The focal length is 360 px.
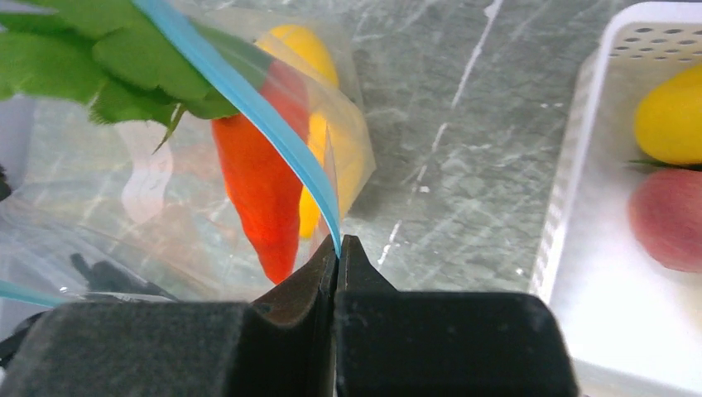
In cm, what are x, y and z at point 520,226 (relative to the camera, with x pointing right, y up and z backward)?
(14.4, -2.6, -31.6)

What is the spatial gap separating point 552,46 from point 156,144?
1.391 ft

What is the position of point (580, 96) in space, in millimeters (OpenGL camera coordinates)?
(161, 73, -257)

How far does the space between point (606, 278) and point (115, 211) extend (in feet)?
1.778

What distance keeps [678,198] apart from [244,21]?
393mm

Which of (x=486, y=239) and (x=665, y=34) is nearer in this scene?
(x=665, y=34)

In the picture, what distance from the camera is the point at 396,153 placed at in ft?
1.116

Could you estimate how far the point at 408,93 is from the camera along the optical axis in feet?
1.081

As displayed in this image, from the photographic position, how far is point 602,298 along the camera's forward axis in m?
0.302

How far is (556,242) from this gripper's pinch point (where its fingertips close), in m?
0.161

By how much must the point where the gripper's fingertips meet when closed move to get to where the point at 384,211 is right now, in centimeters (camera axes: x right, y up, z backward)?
(3.2, 0.5, -20.2)

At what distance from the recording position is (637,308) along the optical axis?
29.4 centimetres

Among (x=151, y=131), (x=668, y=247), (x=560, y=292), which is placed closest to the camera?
(x=668, y=247)

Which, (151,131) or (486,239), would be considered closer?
(486,239)

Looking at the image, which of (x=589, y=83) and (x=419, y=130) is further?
(x=419, y=130)

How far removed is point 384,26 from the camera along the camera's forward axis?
32.8 centimetres

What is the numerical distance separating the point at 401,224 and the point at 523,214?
0.109 m

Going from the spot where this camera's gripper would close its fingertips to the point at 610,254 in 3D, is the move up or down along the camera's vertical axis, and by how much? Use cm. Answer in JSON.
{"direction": "down", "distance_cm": 2.9}

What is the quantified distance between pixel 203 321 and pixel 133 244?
491mm

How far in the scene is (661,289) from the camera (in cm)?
28.8

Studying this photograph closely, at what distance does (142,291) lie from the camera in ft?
1.454

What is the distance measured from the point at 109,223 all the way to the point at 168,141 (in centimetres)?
14.0

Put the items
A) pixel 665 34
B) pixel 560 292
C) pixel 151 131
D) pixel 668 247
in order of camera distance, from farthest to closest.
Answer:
pixel 151 131 > pixel 560 292 > pixel 668 247 > pixel 665 34

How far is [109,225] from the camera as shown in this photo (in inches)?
17.79

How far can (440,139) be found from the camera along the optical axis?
326 millimetres

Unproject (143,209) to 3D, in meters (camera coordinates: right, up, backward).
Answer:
(-0.265, -0.016, -0.442)

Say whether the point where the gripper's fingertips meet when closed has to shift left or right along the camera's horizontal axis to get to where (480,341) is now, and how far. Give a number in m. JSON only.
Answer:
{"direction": "right", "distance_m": 0.017}
